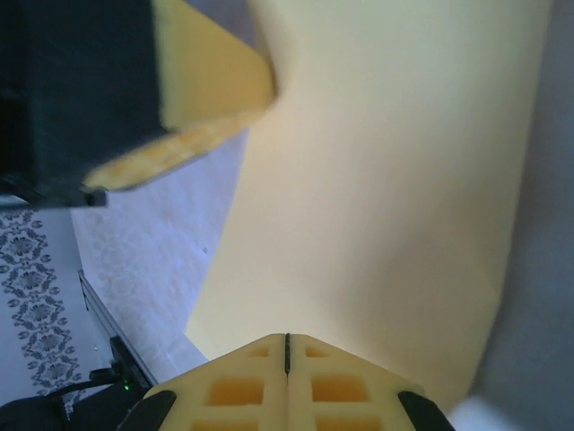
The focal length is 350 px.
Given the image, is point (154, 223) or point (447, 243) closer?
point (447, 243)

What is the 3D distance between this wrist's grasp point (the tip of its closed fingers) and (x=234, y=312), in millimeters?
87

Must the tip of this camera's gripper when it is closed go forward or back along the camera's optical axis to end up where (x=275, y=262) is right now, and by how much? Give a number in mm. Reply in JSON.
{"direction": "forward", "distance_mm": 44}

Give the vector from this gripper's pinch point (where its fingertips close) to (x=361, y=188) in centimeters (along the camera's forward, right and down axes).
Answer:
(0.4, 2.0, -4.4)

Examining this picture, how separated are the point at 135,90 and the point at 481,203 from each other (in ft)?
0.275

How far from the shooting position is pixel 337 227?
108mm

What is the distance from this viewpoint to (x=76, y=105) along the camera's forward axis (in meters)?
0.085

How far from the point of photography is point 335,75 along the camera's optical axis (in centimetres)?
9.5

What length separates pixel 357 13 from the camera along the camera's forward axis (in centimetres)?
8.6

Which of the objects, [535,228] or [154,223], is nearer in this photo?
[535,228]

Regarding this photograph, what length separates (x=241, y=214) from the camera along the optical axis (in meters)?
0.149

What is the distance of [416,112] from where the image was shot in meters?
0.080

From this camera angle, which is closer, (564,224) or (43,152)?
(564,224)

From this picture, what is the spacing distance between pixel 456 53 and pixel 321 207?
0.182 feet

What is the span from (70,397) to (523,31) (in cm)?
44.4

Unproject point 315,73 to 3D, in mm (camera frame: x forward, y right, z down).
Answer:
(101, 8, -42)

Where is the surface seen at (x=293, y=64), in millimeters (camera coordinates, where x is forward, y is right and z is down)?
(106, 2, -47)

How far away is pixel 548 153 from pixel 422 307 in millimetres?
46

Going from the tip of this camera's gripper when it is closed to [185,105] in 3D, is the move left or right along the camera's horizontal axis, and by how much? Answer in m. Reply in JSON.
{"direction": "left", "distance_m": 0.026}

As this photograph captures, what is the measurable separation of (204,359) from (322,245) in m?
0.149

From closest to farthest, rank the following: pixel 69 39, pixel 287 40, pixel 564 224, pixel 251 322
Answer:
pixel 564 224 → pixel 69 39 → pixel 287 40 → pixel 251 322

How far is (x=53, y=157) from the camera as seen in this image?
0.085m

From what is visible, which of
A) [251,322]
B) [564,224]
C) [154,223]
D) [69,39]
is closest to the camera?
[564,224]

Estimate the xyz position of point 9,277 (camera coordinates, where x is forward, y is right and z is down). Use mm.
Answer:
(541, -431, 91)

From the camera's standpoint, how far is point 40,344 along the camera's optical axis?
0.591 metres

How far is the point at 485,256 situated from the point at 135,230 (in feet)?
0.850

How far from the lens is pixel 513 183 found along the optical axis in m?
0.068
